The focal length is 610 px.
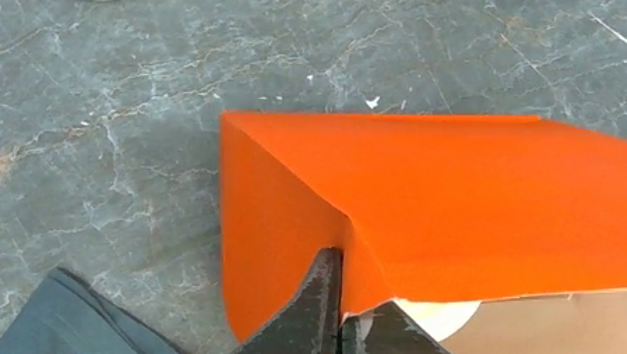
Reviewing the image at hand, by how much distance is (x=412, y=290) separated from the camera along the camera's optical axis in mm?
111

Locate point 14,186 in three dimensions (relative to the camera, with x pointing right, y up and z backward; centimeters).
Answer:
(-16.8, -0.5, -35.1)

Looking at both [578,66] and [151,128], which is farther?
[578,66]

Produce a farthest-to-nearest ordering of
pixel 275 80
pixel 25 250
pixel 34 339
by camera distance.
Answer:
pixel 275 80, pixel 25 250, pixel 34 339

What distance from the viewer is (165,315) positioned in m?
0.360

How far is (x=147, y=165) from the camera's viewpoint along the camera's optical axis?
1.219 ft

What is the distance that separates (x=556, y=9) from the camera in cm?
47.0

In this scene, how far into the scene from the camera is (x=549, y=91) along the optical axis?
456 millimetres

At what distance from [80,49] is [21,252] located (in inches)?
4.90

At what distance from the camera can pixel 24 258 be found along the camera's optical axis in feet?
1.135

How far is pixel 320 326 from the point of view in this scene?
0.316 ft

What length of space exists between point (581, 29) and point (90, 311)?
41.3cm

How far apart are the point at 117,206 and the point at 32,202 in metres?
0.046

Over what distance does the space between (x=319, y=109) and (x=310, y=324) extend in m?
0.315

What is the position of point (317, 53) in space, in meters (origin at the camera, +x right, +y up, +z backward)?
(0.004, 0.084, -0.411)

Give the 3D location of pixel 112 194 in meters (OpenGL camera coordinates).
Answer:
(-0.118, -0.010, -0.363)

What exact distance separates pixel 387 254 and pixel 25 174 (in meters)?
0.292

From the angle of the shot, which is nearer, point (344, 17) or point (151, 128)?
point (151, 128)

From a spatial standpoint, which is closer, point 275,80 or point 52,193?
point 52,193

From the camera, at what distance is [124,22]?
38.2 centimetres

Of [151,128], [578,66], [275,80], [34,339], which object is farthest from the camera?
[578,66]

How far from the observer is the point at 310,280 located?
12.1cm
